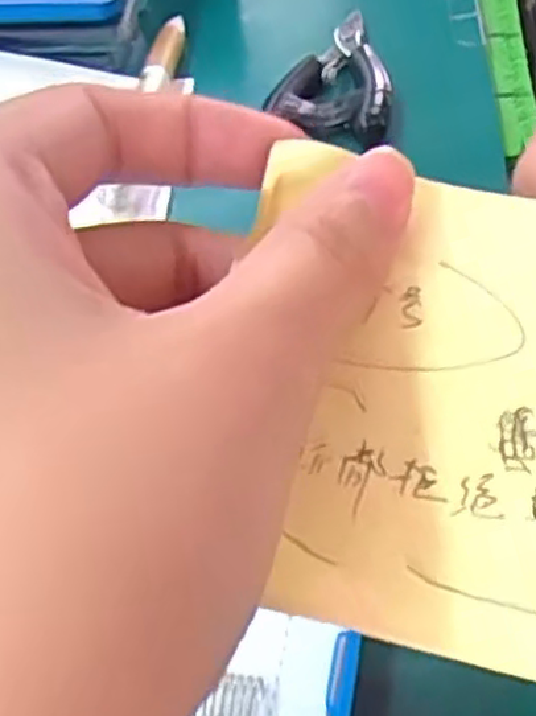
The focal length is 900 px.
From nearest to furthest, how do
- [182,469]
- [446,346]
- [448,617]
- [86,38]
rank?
[182,469] → [448,617] → [446,346] → [86,38]

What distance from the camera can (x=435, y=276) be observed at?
0.147m

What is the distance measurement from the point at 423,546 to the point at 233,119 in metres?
0.079

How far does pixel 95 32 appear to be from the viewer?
1.269ft

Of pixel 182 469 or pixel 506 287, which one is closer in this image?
pixel 182 469

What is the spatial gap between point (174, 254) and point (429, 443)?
52mm

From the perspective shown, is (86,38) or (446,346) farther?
(86,38)

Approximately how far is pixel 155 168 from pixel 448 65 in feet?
1.737

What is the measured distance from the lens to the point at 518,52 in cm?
37.0

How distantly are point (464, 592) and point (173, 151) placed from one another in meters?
0.086

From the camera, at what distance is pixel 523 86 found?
351mm

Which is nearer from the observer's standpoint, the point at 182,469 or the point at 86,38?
the point at 182,469

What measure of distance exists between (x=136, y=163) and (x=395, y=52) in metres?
0.504

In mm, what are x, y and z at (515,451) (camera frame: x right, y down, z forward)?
(37, 14, 130)

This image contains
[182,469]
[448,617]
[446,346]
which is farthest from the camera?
[446,346]

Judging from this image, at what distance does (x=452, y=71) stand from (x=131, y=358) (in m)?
0.589

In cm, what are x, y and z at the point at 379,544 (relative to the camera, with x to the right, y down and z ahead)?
(1.6, 2.6, 12.5)

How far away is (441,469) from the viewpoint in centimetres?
13.0

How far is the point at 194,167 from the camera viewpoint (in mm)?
156

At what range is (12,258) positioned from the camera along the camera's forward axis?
0.360 feet

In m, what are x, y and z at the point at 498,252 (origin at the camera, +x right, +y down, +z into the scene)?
(0.039, -0.018, 0.147)

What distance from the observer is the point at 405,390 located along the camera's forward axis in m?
0.137

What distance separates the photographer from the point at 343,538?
0.412 feet
